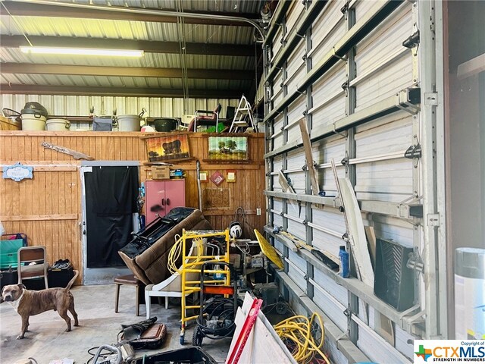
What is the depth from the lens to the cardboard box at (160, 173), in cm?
544.1
